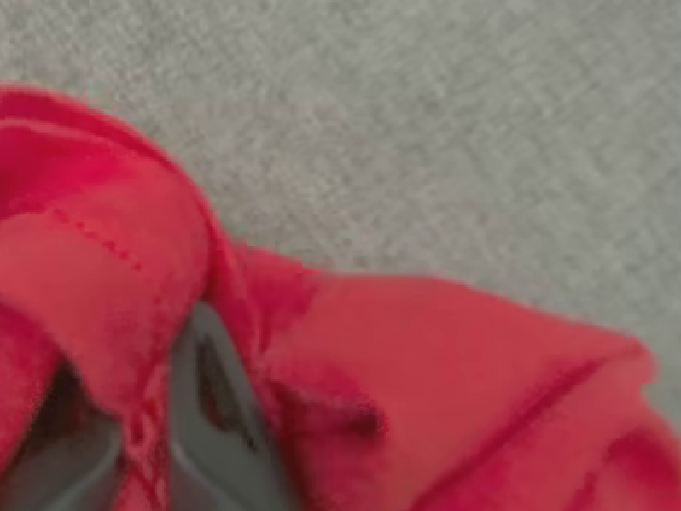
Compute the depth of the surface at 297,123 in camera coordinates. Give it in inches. 4.8 inches
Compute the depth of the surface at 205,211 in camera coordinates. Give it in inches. 3.9 inches
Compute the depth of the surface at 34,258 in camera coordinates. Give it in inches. 3.0 inches
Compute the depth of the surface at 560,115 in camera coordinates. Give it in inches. 5.5 inches
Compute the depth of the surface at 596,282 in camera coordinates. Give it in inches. 5.3 inches
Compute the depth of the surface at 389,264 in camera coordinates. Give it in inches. 4.9 inches
